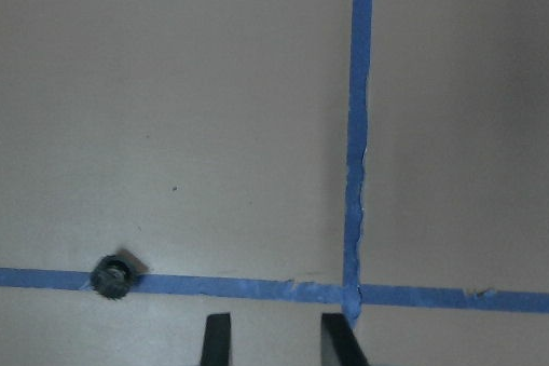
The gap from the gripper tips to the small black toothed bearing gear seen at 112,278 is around 0.13 m.
